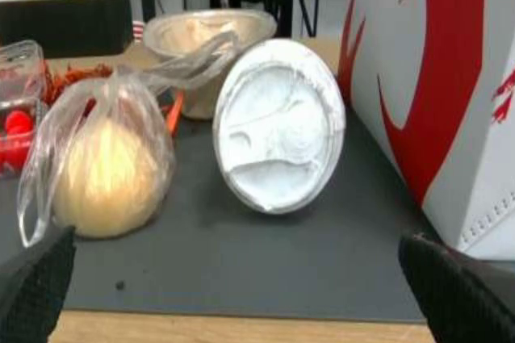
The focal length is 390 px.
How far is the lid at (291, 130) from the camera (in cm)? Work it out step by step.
True size ≈ 8.5 cm
Endpoints: (217, 106), (341, 147)
Size in pixels = √((341 - 217)² + (147 - 106)²) = 131 px
Distance = focal length · true size / size in pixels = 390 · 8.5 / 131 = 25.3 cm
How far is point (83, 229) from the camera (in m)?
0.270
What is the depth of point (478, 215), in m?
0.221
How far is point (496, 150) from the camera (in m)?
0.206
